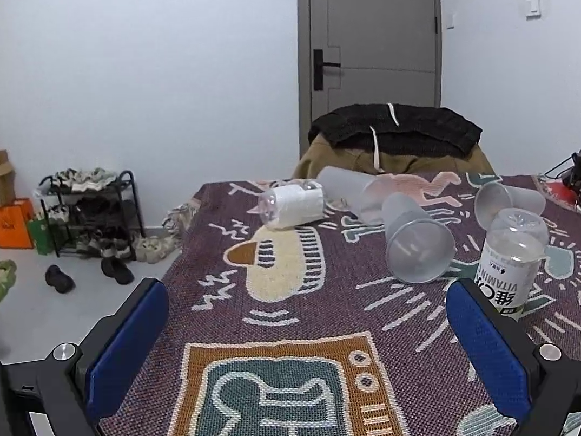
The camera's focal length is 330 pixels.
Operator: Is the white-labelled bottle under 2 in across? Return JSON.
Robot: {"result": false}
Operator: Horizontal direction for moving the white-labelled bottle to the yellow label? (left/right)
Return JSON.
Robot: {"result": "right"}
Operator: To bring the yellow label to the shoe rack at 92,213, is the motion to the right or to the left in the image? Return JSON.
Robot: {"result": "left"}
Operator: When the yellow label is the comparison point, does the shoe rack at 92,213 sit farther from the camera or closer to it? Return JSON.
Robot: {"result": "farther"}
